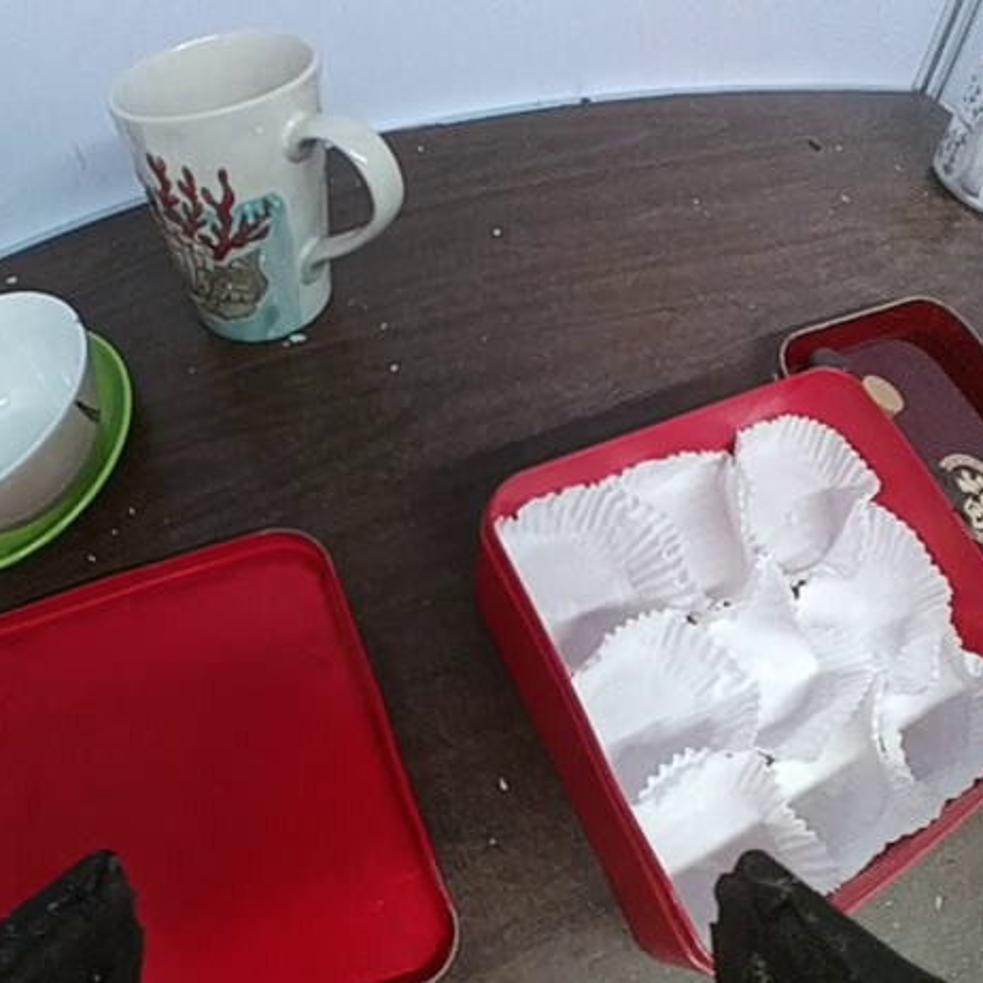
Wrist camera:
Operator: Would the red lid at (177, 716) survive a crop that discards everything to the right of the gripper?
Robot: Yes
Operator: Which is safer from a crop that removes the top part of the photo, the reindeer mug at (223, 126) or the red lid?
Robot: The red lid
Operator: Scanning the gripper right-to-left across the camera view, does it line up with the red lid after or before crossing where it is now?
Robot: After
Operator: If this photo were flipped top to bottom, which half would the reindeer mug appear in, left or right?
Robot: Left
